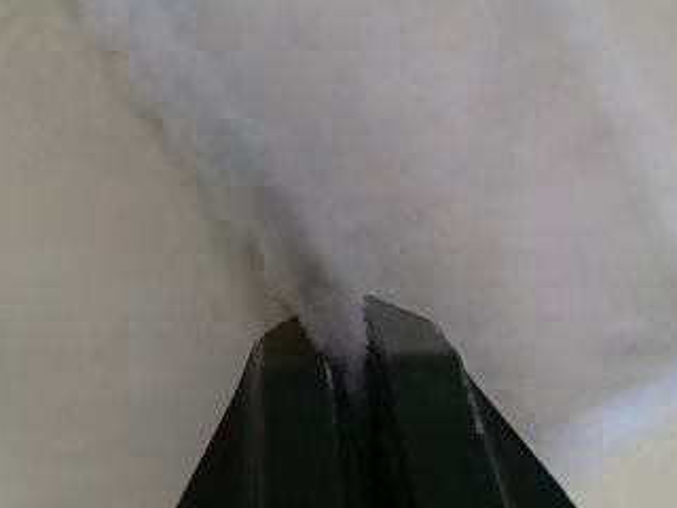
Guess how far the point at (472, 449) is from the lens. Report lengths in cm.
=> 6.6 cm
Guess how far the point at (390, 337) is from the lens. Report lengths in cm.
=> 7.6 cm
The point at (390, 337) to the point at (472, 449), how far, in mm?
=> 14 mm
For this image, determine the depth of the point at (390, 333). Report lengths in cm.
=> 7.7 cm
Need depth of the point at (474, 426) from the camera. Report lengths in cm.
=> 6.8 cm
